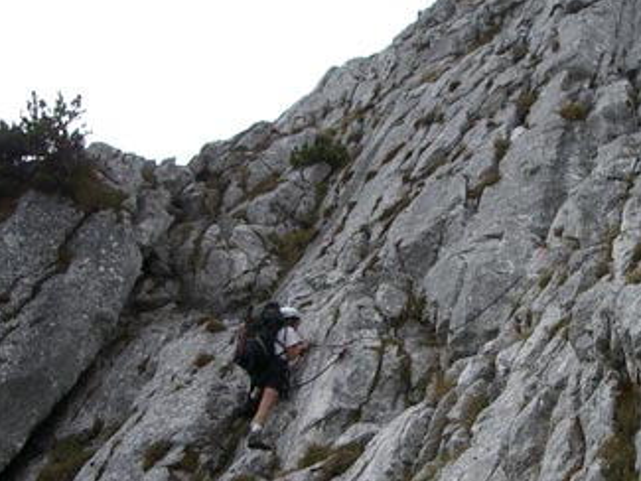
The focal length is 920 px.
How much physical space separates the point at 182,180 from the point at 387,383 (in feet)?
60.4

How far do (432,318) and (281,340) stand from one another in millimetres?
4657

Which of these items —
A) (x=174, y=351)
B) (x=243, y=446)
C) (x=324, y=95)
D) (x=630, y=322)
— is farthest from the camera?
(x=324, y=95)

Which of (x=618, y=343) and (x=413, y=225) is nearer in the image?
(x=618, y=343)

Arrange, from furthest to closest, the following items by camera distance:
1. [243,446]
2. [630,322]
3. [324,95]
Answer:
[324,95] → [243,446] → [630,322]

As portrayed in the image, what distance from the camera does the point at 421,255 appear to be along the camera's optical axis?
94.7 feet

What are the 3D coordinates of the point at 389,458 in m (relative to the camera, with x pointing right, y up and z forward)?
(1.54, -4.89, 20.40)

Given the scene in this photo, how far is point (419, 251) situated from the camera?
95.1 feet

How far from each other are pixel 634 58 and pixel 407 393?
1529 cm

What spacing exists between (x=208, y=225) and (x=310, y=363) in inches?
444

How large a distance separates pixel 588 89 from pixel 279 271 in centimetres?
1282

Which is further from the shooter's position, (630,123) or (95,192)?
(95,192)

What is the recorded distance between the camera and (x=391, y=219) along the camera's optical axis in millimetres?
31733

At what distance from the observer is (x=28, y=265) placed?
106 feet

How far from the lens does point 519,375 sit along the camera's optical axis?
19.7 metres

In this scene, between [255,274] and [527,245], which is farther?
[255,274]

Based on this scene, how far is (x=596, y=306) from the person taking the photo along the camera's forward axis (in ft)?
58.3

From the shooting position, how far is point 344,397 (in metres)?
24.6

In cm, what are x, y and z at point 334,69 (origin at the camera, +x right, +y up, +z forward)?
(82, 906, 5030)

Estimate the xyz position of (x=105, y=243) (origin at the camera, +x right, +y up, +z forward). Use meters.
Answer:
(-7.44, -0.15, 33.55)

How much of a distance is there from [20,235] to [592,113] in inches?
773

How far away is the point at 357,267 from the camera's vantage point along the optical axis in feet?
101

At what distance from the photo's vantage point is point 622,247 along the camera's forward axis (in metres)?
22.2
